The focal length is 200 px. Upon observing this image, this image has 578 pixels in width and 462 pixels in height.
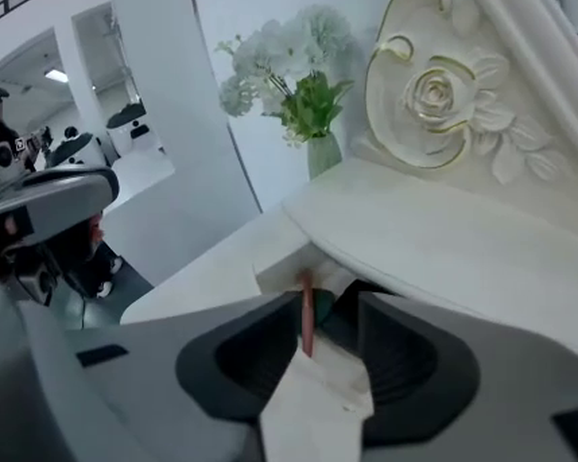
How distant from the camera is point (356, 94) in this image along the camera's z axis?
0.224 metres

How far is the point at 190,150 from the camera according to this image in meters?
0.662

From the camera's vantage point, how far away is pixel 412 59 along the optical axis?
12.0 cm

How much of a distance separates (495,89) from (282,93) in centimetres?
18.3

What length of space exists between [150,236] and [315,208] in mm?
760

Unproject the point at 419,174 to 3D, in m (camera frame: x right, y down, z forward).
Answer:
(0.146, -0.060, 0.192)

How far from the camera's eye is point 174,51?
44.5 centimetres

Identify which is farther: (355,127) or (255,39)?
(355,127)

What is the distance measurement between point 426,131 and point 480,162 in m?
0.061

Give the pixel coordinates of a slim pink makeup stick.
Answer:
[307,326]

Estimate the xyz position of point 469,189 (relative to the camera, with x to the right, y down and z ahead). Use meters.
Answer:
(0.182, -0.036, 0.155)

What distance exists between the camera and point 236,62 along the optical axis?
0.150 metres

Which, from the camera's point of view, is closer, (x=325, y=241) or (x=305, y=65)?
(x=305, y=65)

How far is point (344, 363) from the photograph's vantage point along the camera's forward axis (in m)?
0.177

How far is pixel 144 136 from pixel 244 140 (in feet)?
4.046

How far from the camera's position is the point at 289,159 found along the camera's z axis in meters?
0.491

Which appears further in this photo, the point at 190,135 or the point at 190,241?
the point at 190,241

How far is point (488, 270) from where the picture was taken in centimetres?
10.8
